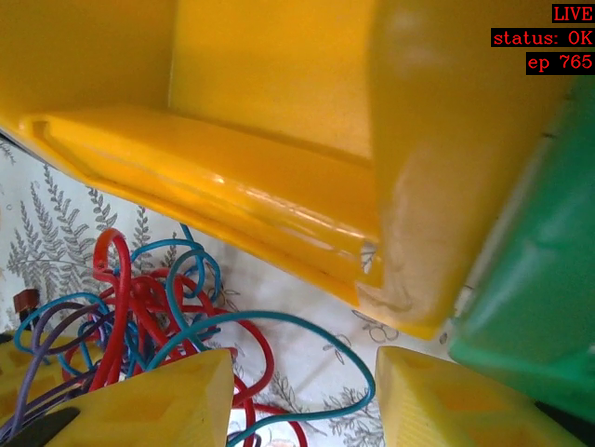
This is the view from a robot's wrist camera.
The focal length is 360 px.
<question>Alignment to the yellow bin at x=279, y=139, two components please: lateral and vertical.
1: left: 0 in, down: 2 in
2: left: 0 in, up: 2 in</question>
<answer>2: left: 0 in, up: 2 in</answer>
